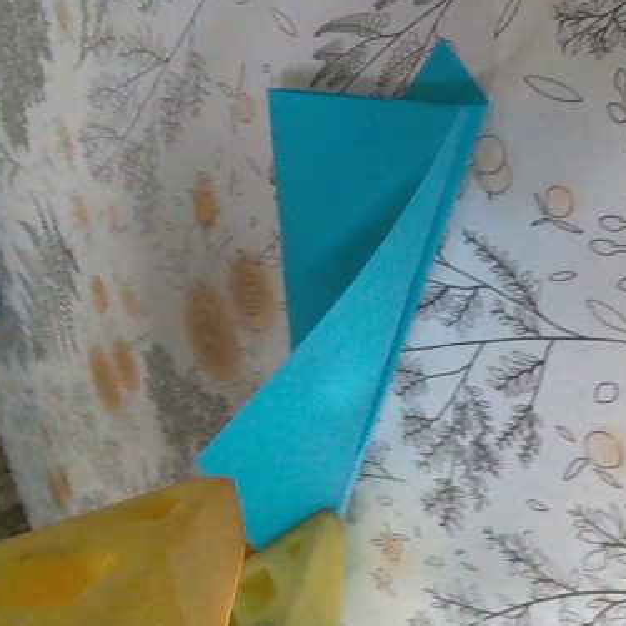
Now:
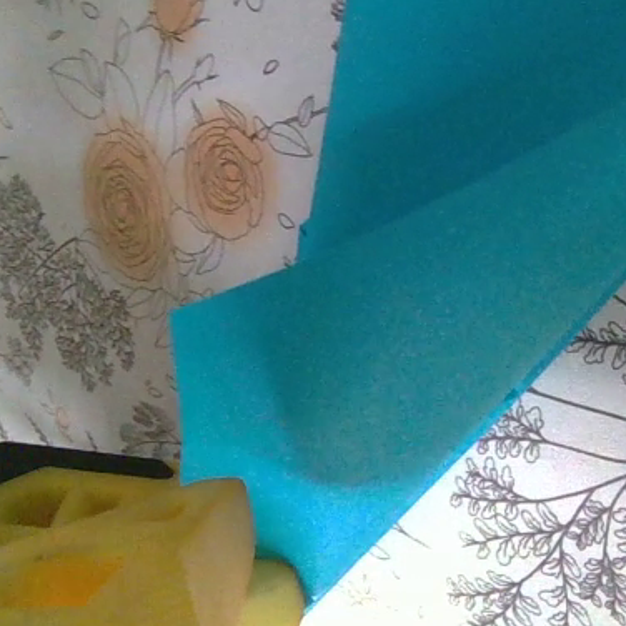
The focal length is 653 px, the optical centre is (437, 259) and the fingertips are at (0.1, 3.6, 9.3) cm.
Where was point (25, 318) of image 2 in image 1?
[178, 440]
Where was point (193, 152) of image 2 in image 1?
[233, 285]
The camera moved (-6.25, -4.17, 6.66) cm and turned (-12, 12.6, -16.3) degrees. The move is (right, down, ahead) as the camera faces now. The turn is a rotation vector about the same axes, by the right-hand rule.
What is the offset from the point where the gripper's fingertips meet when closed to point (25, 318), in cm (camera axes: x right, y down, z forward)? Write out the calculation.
In image 1: (178, 440)
Lens distortion: small
Without the rotation = (178, 440) rotated by (12, -12.6, 16.3) degrees = (-23, 205)
Shift in y = 205 - 318 = -113 px
Pixels from centre = 205 - 259 = -54 px
Depth = (focal length * move down - pixels from centre * move ahead) / shift = (653 * (-4.17) - (-54) * 6.66) / (-113) = (-2723.01 - (-359.64)) / (-113) = -2363.37 / (-113) = 20.9 cm
Right of the camera ≈ -13.4 cm
Down from the camera ≈ 1.9 cm
From the fingertips = (right, down, depth) - fingertips = (-13.4, 1.9, 20.9) - (0.1, 3.6, 9.3) = (-13.5, -1.7, 11.6) cm
Would closing now pinch that exact spot? no
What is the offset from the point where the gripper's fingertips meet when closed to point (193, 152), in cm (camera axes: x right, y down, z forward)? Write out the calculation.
In image 1: (233, 285)
Lens distortion: small
Without the rotation = (233, 285) rotated by (12, -12.6, 16.3) degrees = (77, 55)
Shift in x = 77 - 193 = -116 px
Pixels from centre = 77 - 437 = -360 px
Depth = (focal length * move right - pixels from centre * move ahead) / shift = (653 * (-6.25) - (-360) * 6.66) / (-116) = (-4081.25 - (-2397.6)) / (-116) = -1683.65 / (-116) = 14.5 cm
Right of the camera = (x - centre x) * depth / focal length = (193 - 437) * 14.5 / 653 = -5.4 cm
Down from the camera = (y - centre y) * depth / focal length = (152 - 259) * 14.5 / 653 = -2.4 cm
From the fingertips = (right, down, depth) - fingertips = (-5.4, -2.4, 14.5) - (0.1, 3.6, 9.3) = (-5.5, -6.0, 5.2) cm
Would closing now pinch that exact spot? no
